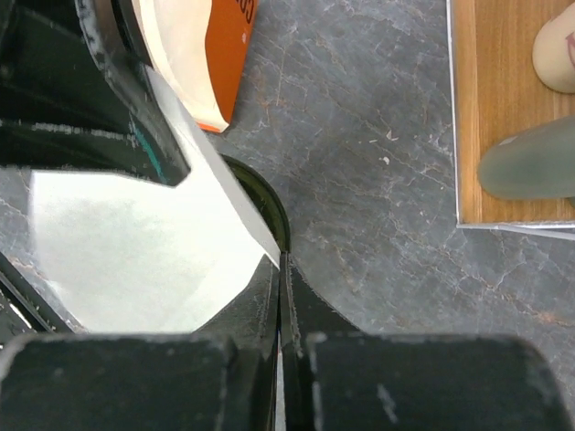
Give me the direct distance from the filter at pixel (x=136, y=252) to point (x=228, y=115). Give it in m. Roughly is fine. Number only.
Answer: 0.25
Is it the case that point (x=78, y=62) lies farther from the camera than point (x=228, y=115)? (yes/no)
Answer: no
Hey, which is nearer the camera, the filter at pixel (x=136, y=252) or point (x=570, y=355)?
Answer: filter at pixel (x=136, y=252)
Would you say point (x=49, y=137) or point (x=536, y=204) is farther from the camera?
Answer: point (x=536, y=204)
